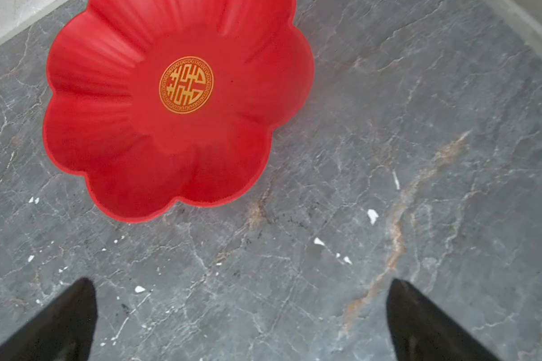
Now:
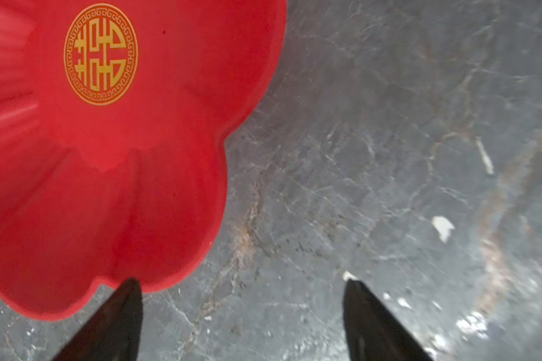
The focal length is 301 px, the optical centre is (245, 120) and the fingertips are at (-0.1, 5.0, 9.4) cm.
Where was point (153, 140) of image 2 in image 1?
[210, 141]
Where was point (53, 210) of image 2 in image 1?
[133, 166]
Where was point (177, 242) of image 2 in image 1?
[225, 188]
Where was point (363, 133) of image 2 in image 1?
[336, 157]
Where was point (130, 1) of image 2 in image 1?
[214, 60]
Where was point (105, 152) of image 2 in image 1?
[172, 142]
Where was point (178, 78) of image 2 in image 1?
[235, 108]
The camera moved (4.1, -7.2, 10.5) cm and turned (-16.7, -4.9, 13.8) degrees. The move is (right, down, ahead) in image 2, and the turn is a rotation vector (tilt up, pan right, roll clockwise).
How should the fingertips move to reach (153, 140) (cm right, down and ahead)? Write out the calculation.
Same point in image 1: (210, 141)
Lens distortion: small
Corrected for the turn = (210, 141) rotated by (16.7, 4.9, -13.8) degrees = (231, 58)
Shift in y = 58 − 140 = -82 px
Pixels from centre = 58 − 120 = -62 px
Depth = (focal length × move down − pixels from centre × move ahead) / shift = (301 × (-7.2) − (-62) × 10.5) / (-82) = (-2167.2 − (-651)) / (-82) = -1516.2 / (-82) = 18.5 cm
Right of the camera = (x − centre x) × depth / focal length = (153 − 245) × 18.5 / 301 = -5.7 cm
Down from the camera = (y − centre y) × depth / focal length = (140 − 120) × 18.5 / 301 = 1.2 cm
Offset = (right, down, depth) − fingertips = (-5.7, 1.2, 18.5) − (-0.1, 5.0, 9.4) = (-5.6, -3.8, 9.1) cm
Would closing now pinch that exact spot? no
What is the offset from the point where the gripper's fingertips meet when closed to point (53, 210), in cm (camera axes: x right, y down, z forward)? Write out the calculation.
Same point in image 1: (133, 166)
Lens distortion: small
Corrected for the turn = (133, 166) rotated by (16.7, 4.9, -13.8) degrees = (166, 100)
Shift in x = 166 − 53 = 113 px
Pixels from centre = 166 − 245 = -79 px
Depth = (focal length × move right − pixels from centre × move ahead) / shift = (301 × 4.1 − (-79) × 10.5) / 113 = (1234.1 − (-829.5)) / 113 = 2063.6 / 113 = 18.3 cm
Right of the camera ≈ -11.7 cm
Down from the camera ≈ 5.1 cm
Offset = (right, down, depth) − fingertips = (-11.7, 5.1, 18.3) − (-0.1, 5.0, 9.4) = (-11.6, 0.1, 8.9) cm
Would closing now pinch that exact spot? no
